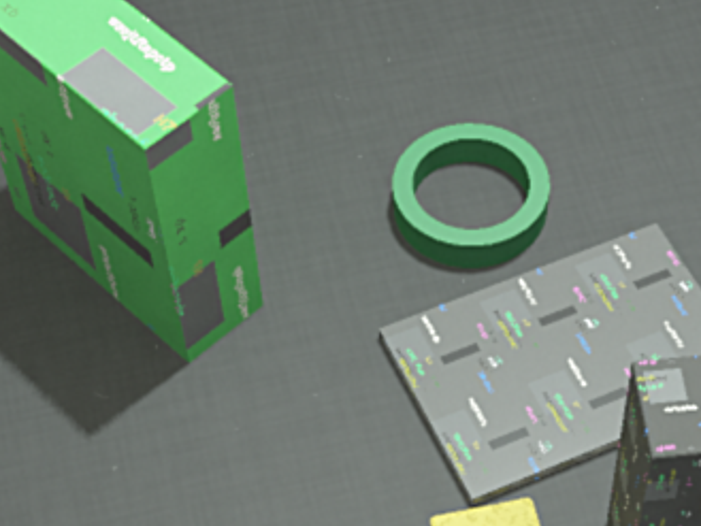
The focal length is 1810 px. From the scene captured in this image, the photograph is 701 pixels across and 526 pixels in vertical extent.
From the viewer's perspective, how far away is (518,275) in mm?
1133

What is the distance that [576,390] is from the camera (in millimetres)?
1078

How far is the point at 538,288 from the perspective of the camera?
3.691ft

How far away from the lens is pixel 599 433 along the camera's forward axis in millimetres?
1060

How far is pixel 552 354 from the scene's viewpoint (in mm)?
1095

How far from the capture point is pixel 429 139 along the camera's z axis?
3.880 ft

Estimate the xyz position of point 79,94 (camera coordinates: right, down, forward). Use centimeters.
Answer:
(-14.4, -8.9, 97.6)

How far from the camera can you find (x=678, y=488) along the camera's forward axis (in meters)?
0.895

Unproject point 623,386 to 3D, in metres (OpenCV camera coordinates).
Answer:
(0.164, 0.074, 1.079)

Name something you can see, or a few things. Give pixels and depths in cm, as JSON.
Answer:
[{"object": "book", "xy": [550, 358], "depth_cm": 109.3}]

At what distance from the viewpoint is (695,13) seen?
1275mm
